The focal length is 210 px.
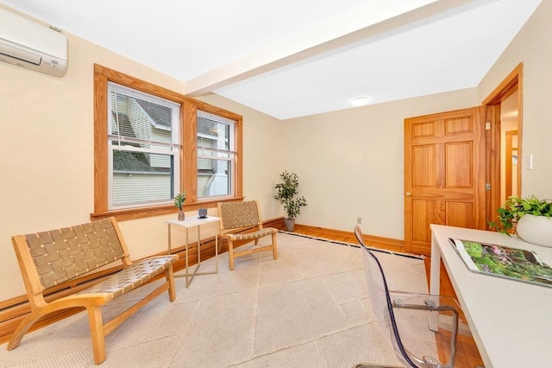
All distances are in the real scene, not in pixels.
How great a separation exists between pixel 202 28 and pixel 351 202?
3.42 metres

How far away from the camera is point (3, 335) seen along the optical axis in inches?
59.2

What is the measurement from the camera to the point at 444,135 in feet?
9.78

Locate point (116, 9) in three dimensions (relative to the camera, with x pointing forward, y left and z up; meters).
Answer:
(1.62, 1.23, 1.34)

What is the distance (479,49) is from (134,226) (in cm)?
402

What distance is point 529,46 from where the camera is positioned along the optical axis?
1.70 metres

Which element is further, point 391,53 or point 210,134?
point 210,134

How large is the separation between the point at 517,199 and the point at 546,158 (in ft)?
1.38

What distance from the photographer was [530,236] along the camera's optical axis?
1.31m

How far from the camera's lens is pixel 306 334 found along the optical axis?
155 cm

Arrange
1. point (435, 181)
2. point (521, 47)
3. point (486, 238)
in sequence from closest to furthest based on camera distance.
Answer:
point (486, 238)
point (521, 47)
point (435, 181)

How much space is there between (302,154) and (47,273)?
3.92 meters

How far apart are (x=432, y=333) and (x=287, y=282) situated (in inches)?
50.3

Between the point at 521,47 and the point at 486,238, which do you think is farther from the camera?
the point at 521,47

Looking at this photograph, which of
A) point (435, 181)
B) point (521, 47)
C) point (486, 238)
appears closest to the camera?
point (486, 238)

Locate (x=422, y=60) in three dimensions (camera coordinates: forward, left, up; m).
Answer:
(2.29, -1.60, 1.34)

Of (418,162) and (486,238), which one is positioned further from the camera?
(418,162)

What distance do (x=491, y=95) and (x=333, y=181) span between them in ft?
7.89

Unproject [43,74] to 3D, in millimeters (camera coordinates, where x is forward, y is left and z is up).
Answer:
(1728, 1914, 898)

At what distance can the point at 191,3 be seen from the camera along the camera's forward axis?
1548mm

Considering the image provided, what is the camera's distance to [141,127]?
2.46m

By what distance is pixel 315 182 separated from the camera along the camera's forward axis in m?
4.37

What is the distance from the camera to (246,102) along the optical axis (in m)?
3.62
